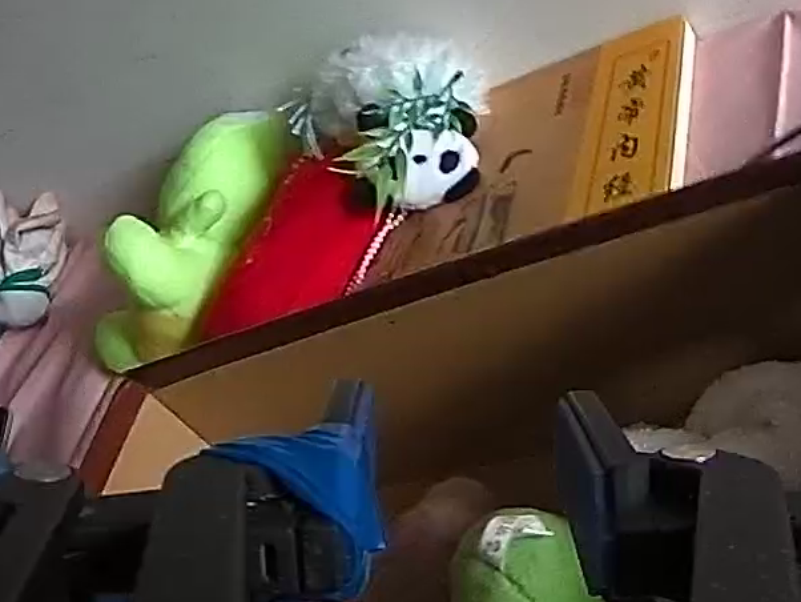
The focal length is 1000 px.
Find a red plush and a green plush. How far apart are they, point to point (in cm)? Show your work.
Red plush: at (305, 255), depth ≈ 54.6 cm
Green plush: at (230, 165), depth ≈ 63.6 cm
Offset across the image ≈ 8.1 cm
Depth offset = 63.6 - 54.6 = 9.0 cm
Total distance = √(offset across the image² + depth offset²) = √(8.1² + 9.0²) = 12.1 cm
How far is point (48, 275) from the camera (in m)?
0.806
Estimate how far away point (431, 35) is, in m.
0.607
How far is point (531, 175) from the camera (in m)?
0.535
